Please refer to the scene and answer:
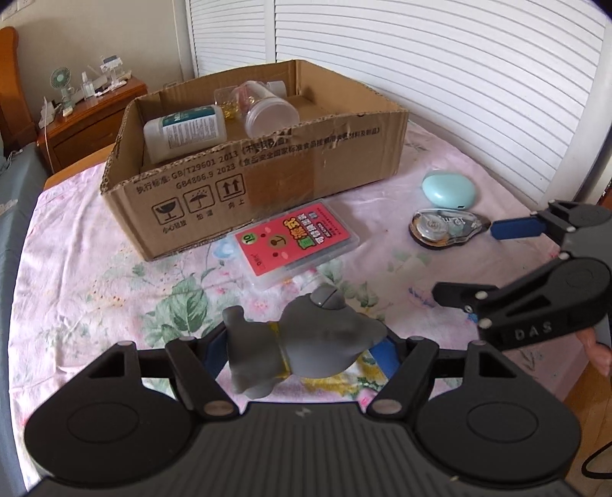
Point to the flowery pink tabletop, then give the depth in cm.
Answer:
(96, 275), 20.2 cm

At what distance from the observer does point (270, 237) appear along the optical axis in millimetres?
212

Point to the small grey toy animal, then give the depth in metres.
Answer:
(302, 340), 0.115 metres

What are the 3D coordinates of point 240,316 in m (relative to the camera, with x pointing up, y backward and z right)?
(-0.028, -0.128, -0.029)

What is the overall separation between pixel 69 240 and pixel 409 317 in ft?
1.082

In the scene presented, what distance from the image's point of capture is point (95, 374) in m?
0.067

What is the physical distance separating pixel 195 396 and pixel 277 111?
0.249 m

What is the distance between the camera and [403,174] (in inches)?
11.04

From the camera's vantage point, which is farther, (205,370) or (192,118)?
(192,118)

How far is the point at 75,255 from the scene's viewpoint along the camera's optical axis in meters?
0.216

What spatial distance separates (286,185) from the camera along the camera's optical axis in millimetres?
217

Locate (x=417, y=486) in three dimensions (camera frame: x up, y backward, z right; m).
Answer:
(-0.040, -0.035, 0.020)

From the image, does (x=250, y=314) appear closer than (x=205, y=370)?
No

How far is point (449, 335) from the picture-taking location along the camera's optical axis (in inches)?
6.75

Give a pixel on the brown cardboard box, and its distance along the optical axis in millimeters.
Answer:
(268,180), 206 millimeters

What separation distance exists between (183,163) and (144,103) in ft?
0.798

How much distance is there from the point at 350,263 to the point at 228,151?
117mm

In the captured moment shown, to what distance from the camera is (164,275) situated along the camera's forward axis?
0.664 feet

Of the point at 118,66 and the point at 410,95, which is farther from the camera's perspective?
the point at 118,66

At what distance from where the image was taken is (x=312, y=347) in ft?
0.376
